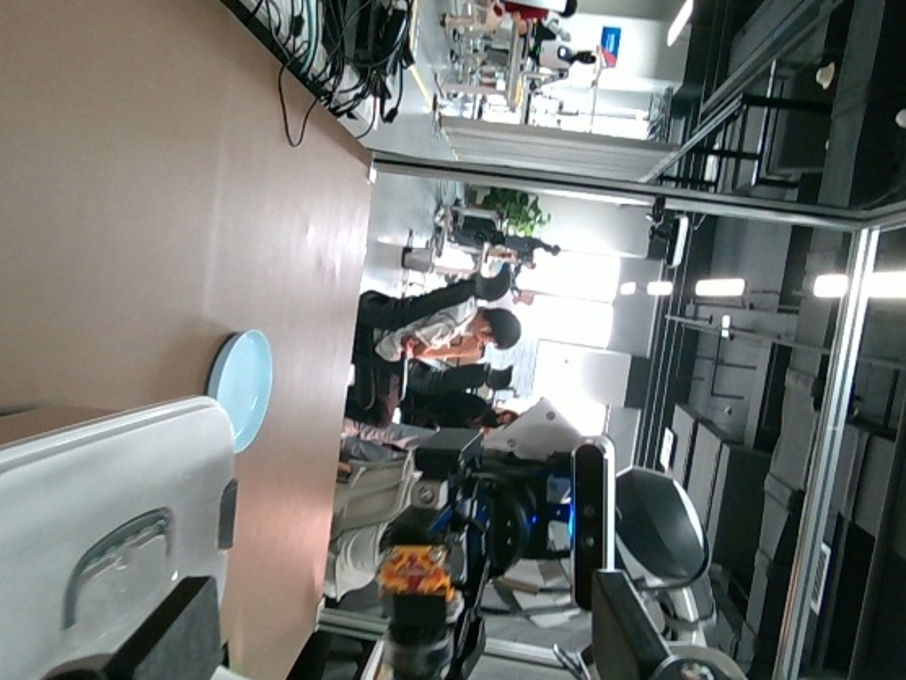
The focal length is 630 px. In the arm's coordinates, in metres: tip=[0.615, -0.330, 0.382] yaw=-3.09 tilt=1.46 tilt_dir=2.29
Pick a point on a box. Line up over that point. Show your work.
Box: at (69, 506)
Where the gripper would land: left of the picture
Offset right in the picture: about 0.053 m
Offset up in the picture: about -0.194 m
Picture right, in the arm's axes = (cos(yaw), sin(yaw)) = (cos(-3.09), sin(-3.09)) = (-0.999, -0.052)
Picture up, in the arm's axes = (-sin(yaw), cos(yaw)) = (0.052, -0.999)
Move = offset right * picture right + offset up * picture up = 0.053 * (-0.999, -0.052) + (-0.194) * (0.052, -0.999) = (-0.063, 0.191) m
Goal = tip + move = (0.615, -0.330) + (-0.063, 0.191) = (0.552, -0.139) m
Distance to move = sqrt((-0.063)^2 + 0.191^2) = 0.201 m
Already lined up (within 0.02 m)? 0.201 >= 0.02, so no
